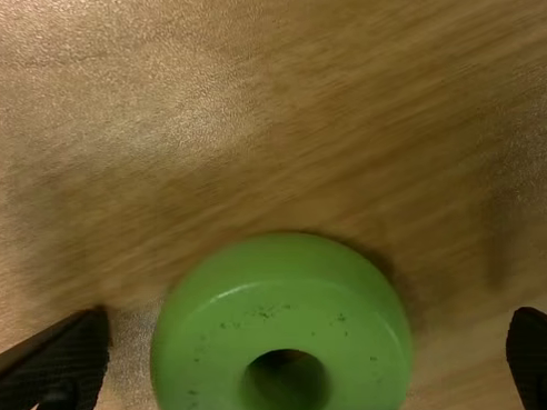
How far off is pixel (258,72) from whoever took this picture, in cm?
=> 8.2 cm.
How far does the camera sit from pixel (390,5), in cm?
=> Pixel (390,5) sits about 7.8 cm away.
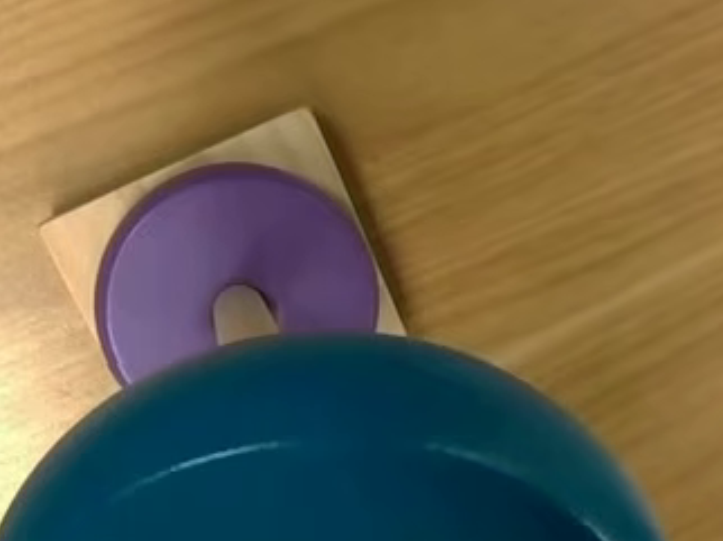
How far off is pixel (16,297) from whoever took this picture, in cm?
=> 26.0 cm.
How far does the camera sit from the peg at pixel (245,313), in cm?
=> The peg at pixel (245,313) sits about 21.0 cm away.
